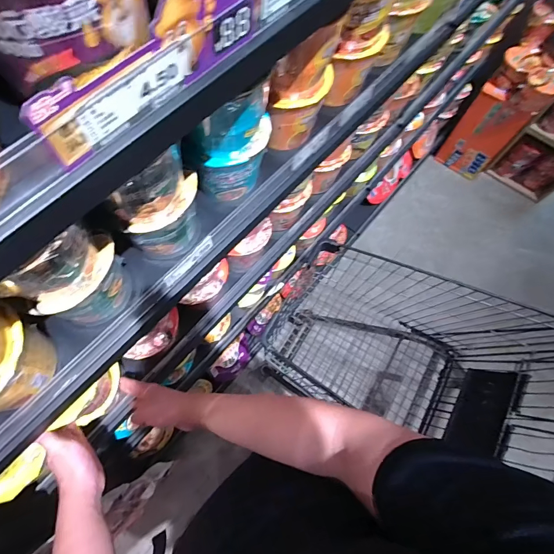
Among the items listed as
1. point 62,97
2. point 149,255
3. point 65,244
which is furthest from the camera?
point 149,255

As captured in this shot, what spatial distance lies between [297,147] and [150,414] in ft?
1.599

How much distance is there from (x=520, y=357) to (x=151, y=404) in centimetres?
82.8

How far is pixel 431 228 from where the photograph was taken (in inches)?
66.62

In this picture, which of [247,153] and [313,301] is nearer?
[247,153]

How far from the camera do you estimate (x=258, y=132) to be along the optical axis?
18.69 inches

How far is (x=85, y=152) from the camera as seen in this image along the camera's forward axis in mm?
247

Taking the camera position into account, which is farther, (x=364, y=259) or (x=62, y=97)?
(x=364, y=259)

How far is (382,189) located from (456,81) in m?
0.440

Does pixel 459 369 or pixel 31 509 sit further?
pixel 459 369

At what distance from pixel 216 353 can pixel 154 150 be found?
2.575ft

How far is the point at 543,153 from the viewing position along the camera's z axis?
145.1cm

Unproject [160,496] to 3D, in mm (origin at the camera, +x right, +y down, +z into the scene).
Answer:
(-403, 758, 1172)

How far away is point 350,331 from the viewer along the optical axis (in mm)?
1092

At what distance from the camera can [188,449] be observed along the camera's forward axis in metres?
1.201

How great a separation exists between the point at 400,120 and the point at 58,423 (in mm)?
1007

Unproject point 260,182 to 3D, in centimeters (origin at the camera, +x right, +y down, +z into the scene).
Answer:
(-2.7, -14.8, 54.7)

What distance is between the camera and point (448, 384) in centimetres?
99.7

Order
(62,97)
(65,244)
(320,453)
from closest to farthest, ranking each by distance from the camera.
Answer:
(62,97) → (65,244) → (320,453)

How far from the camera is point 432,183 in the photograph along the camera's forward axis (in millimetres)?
1641

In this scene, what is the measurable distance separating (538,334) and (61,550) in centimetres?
95.7

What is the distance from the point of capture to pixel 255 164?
0.502 meters

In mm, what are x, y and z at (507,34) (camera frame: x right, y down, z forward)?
(808, -855, 1277)
